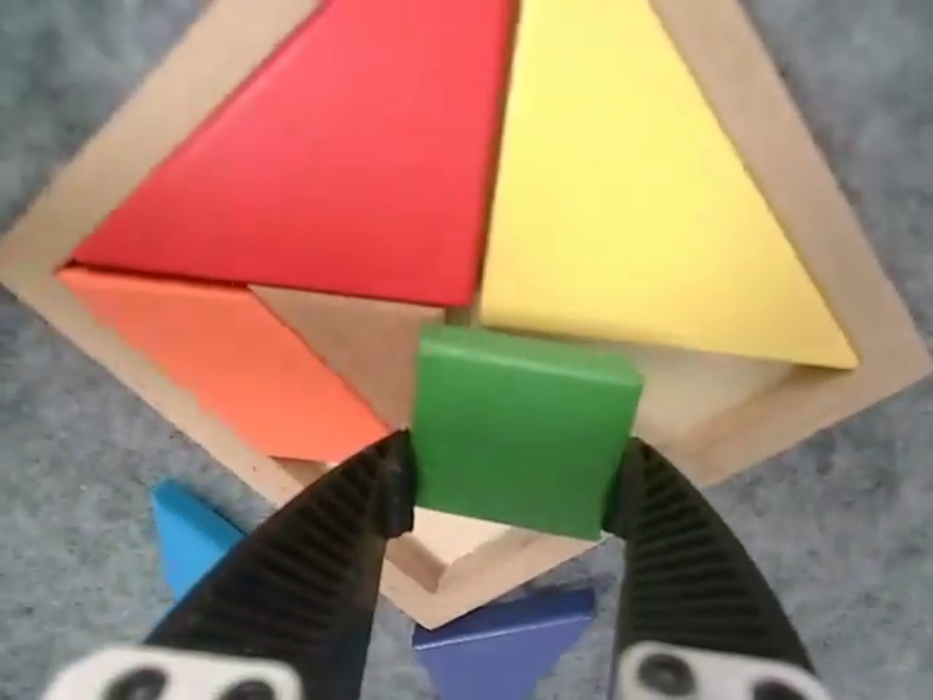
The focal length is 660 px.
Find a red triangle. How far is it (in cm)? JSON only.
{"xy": [337, 162], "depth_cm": 10.6}
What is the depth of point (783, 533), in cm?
15.7
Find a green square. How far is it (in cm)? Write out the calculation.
Pixel: (525, 423)
Opposite edges: (415, 410), (622, 451)
Apparent size = sqrt((622 - 415)^2 + (451 - 410)^2) = 211 px
Real size ≈ 3.6 cm
Depth = focal length * real size / apparent size = 660 * 3.6 / 211 = 11.3 cm
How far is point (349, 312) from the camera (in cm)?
11.9
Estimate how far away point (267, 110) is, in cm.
10.2
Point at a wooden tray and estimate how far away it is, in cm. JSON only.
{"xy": [863, 312], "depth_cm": 11.8}
